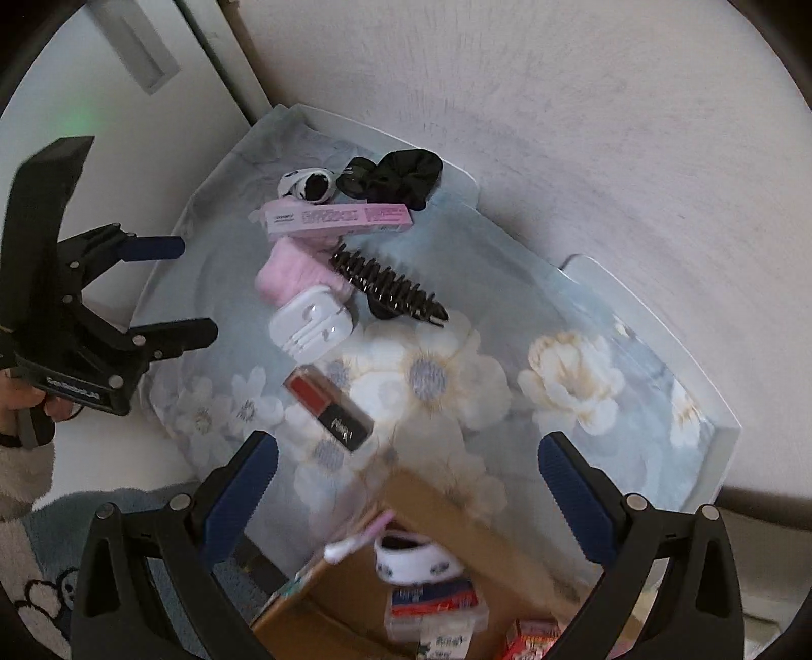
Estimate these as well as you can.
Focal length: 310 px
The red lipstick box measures 31 mm across.
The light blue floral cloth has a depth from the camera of 242 mm.
